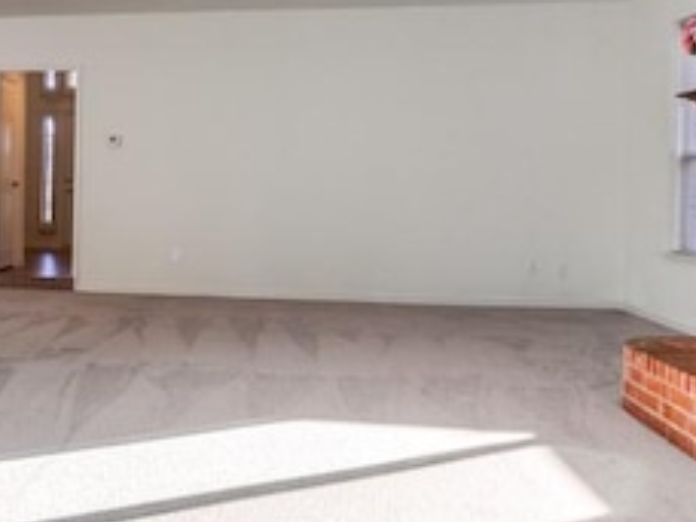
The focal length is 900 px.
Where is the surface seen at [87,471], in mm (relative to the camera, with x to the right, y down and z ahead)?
(-901, 726, 3048)

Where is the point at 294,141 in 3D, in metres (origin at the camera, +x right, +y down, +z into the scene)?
(-0.51, -1.06, 8.06)

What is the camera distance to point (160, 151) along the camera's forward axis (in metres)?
8.00

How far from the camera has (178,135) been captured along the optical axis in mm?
7996

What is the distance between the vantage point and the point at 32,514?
2.61 m

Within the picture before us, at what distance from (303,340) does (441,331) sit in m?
1.11

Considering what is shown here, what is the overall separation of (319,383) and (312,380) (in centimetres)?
8

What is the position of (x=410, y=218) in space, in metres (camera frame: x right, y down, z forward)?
(0.47, -0.39, 8.17)

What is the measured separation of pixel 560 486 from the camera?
10.8ft

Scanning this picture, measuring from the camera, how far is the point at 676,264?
23.6 ft

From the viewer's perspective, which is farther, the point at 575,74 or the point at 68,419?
the point at 575,74

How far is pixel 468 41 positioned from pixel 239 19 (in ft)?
6.44

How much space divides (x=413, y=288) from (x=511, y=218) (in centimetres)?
101

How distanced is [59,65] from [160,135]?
115 cm

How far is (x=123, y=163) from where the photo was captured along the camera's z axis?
7993mm

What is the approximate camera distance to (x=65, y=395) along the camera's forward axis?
4.10 meters

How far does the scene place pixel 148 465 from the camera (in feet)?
10.4

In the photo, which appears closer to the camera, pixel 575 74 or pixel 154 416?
pixel 154 416

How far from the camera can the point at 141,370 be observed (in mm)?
4729

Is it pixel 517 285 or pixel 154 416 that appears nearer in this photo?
pixel 154 416

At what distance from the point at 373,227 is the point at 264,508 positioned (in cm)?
542
